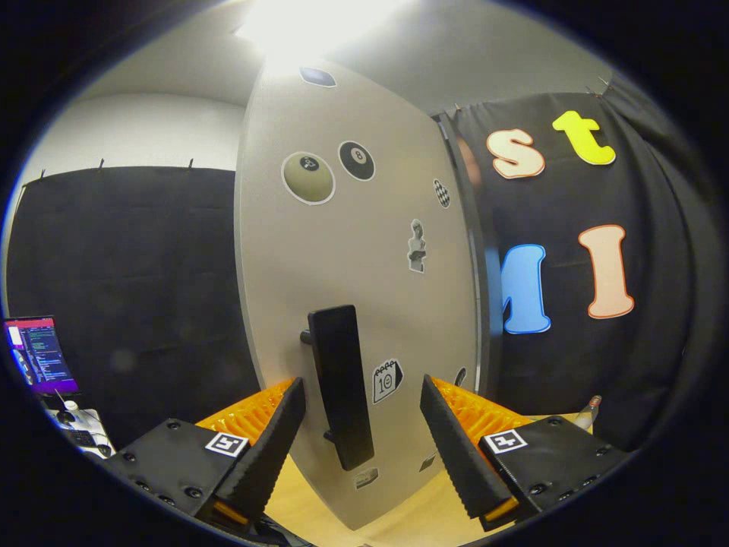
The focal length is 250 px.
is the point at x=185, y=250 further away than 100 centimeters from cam nope
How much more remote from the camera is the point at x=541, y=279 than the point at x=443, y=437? approx. 48.4 centimeters
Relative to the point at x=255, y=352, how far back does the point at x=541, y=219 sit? approx. 44.3 centimeters
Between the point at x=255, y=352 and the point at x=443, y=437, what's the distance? approx. 11.1 centimeters
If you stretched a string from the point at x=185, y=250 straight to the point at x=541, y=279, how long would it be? approx. 111.0 centimeters
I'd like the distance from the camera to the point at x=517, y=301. approx. 62.4 centimeters
